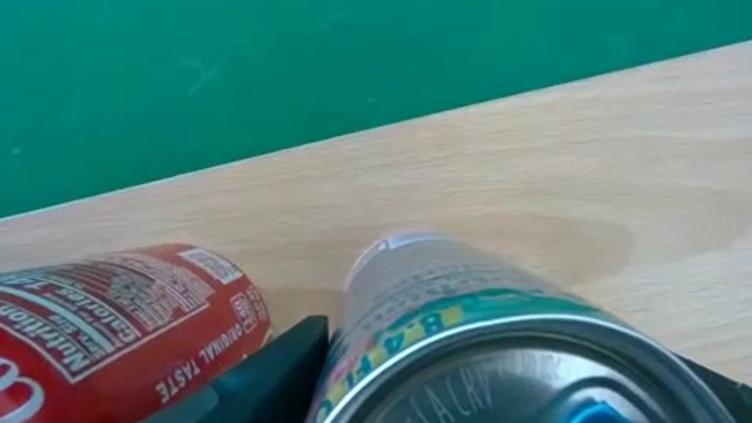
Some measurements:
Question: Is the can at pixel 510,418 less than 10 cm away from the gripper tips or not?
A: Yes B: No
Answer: A

